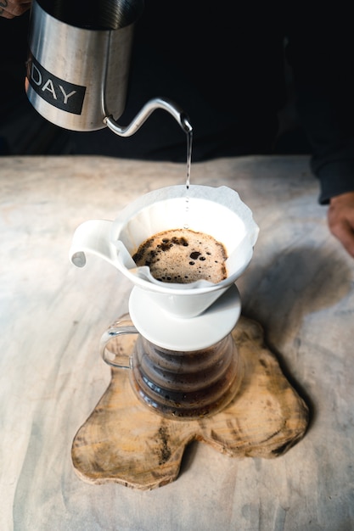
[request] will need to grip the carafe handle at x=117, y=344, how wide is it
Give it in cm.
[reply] 2.9 cm
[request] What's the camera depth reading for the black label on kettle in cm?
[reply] 59.2 cm
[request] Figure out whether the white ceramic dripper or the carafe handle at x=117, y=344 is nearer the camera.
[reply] the white ceramic dripper
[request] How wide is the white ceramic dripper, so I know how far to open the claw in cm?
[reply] 11.3 cm
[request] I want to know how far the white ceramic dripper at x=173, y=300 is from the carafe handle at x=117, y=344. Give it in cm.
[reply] 13.7 cm
